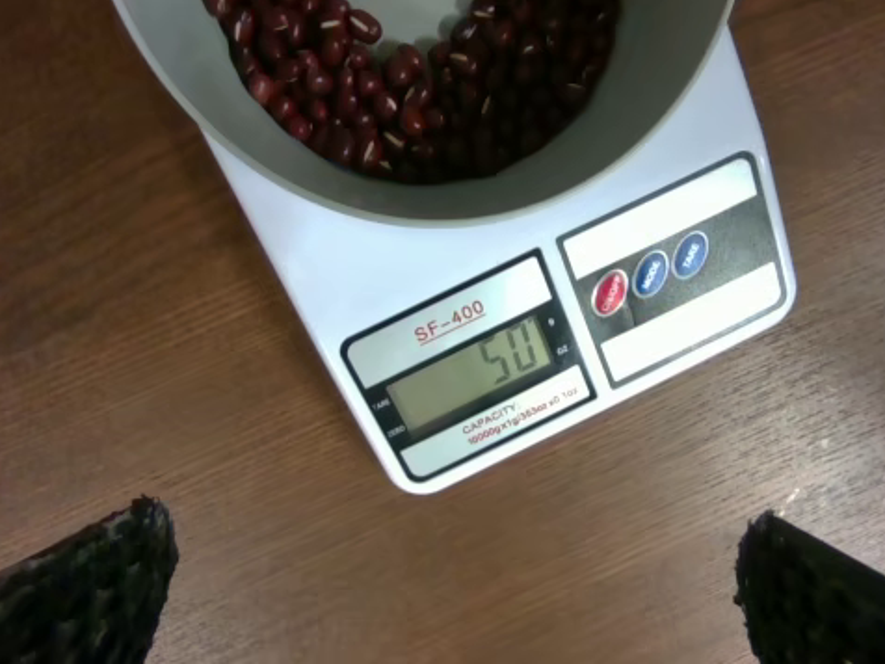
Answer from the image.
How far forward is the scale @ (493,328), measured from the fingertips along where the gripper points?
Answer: That'd be 0.100 m.
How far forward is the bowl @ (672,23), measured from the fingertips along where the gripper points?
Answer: That'd be 0.084 m.
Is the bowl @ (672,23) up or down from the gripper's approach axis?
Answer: It's up.
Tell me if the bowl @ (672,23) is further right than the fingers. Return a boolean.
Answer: true
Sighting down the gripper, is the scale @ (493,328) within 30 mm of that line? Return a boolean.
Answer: true
